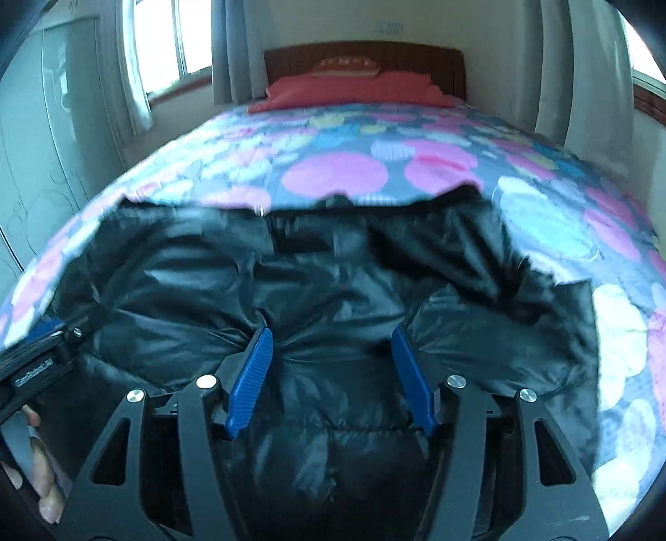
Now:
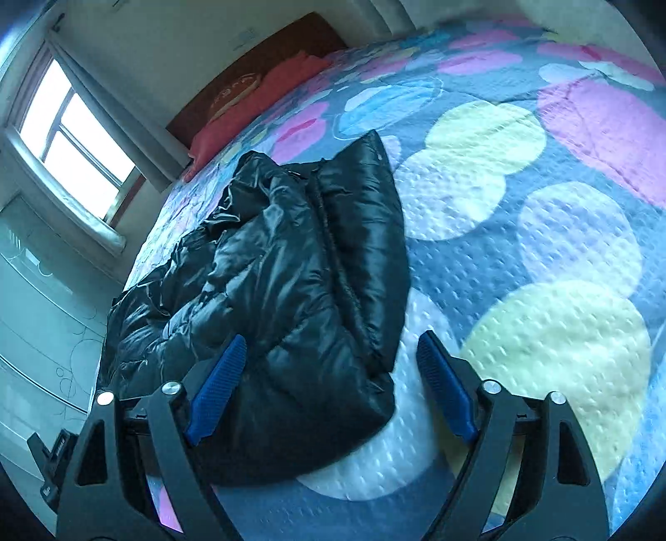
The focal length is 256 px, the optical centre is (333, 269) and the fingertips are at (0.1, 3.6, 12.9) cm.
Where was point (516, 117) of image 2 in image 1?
[639, 328]
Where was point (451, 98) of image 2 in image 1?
[606, 270]
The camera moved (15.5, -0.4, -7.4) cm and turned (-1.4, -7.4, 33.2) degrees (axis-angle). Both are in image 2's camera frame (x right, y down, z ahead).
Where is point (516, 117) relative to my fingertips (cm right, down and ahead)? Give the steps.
In image 1: (639, 328)
Lens distortion: too large to triangulate
Depth by eye ≈ 13.8 cm
Right of the camera ≈ 14.6 cm
Down from the camera ≈ -12.2 cm
Offset = (right, down, depth) - fingertips = (14.6, -12.2, 13.8) - (0.1, 3.6, 12.9) = (14.5, -15.8, 0.9) cm
Would the fingertips close on that exact spot? no
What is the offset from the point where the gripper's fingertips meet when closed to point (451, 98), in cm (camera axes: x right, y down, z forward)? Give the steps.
In image 1: (606, 270)
Lens distortion: too large to triangulate
Depth by eye ≈ 19.9 cm
Right of the camera ≈ 12.1 cm
Down from the camera ≈ -17.7 cm
Offset = (right, down, depth) - fingertips = (12.1, -17.7, 19.9) - (0.1, 3.6, 12.9) = (12.0, -21.3, 7.0) cm
Would the fingertips close on that exact spot? no
